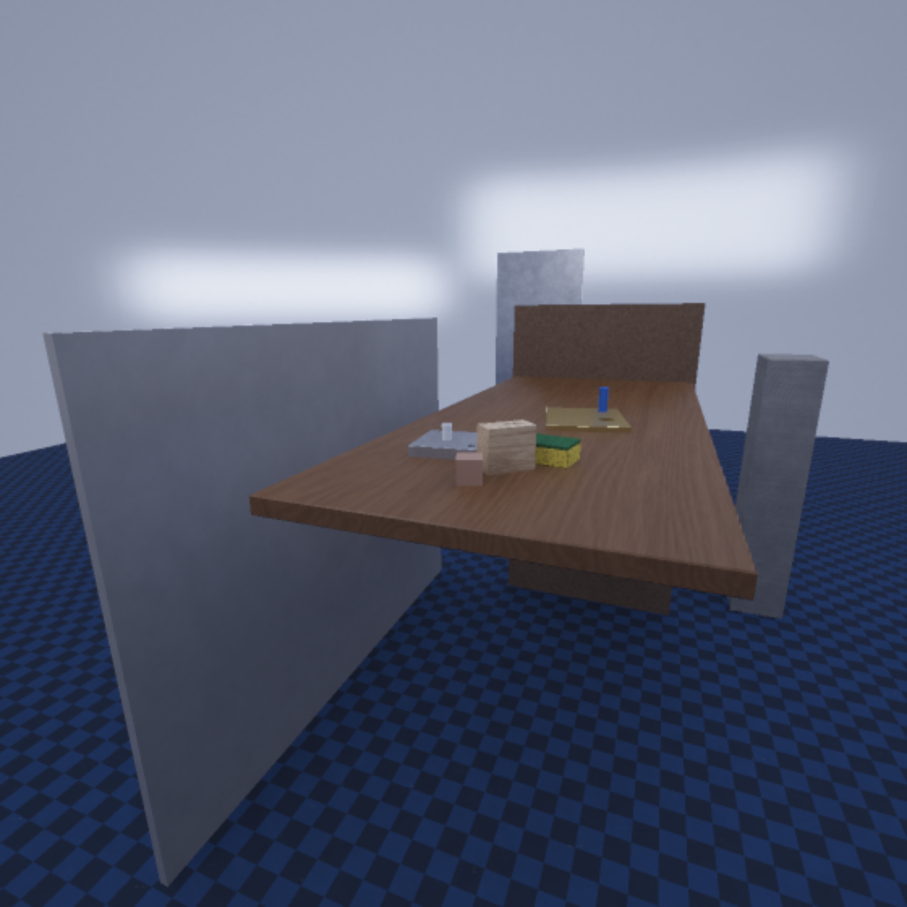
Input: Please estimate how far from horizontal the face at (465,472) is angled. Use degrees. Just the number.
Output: 90
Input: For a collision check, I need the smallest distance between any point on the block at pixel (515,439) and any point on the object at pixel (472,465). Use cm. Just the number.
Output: 1.3
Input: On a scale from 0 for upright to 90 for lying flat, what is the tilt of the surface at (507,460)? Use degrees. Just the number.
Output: 0
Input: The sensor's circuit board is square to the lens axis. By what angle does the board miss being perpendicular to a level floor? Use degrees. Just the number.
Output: 15
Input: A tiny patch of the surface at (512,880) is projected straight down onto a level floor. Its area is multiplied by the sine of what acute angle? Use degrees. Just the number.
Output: 90
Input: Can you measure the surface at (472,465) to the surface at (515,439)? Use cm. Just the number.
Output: 9.3
